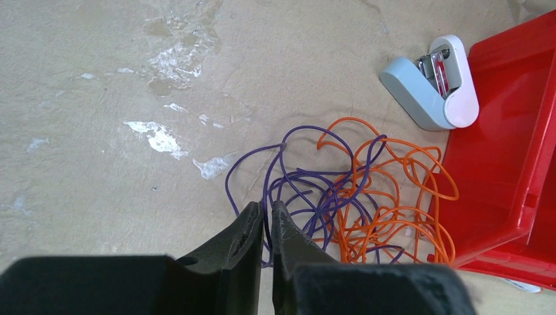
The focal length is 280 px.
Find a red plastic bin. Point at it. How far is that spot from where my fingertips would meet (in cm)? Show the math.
Where the fingertips would meet: pixel (267, 207), depth ≈ 14.8 cm
Red plastic bin: pixel (499, 222), depth ≈ 15.4 cm
Forward = object depth − fingertip depth = 15.4 − 14.8 = 0.6 cm
Right of the fingertips ≈ 12.8 cm
Down from the fingertips ≈ 1.0 cm
Distance = √(forward² + right² + down²) = √(0.6² + 12.8² + 1.0²) = 12.9 cm
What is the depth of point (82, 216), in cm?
17.9
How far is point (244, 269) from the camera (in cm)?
7.7
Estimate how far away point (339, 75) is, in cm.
20.4
